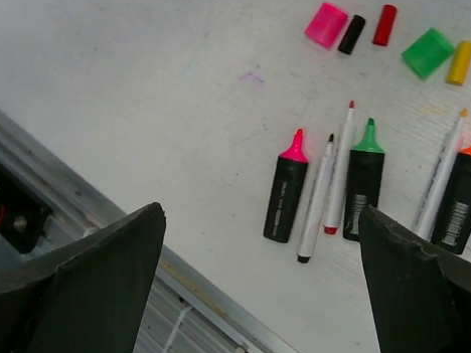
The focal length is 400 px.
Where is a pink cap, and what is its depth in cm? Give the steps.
Pixel: (324, 27)
Edges: (316, 42), (337, 7)
Apparent size = √((337 − 316)² + (42 − 7)²) = 41 px
Actual size ≈ 3.3 cm
Distance = focal length × actual size ÷ apparent size = 400 × 3.3 ÷ 41 = 32.2 cm
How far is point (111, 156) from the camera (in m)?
0.428
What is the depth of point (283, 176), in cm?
33.7
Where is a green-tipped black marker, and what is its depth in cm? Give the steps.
Pixel: (367, 154)
Edges: (356, 241), (372, 119)
Apparent size = √((372 − 356)² + (241 − 119)²) = 123 px
Actual size ≈ 9.8 cm
Distance = focal length × actual size ÷ apparent size = 400 × 9.8 ÷ 123 = 31.9 cm
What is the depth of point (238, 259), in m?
0.369
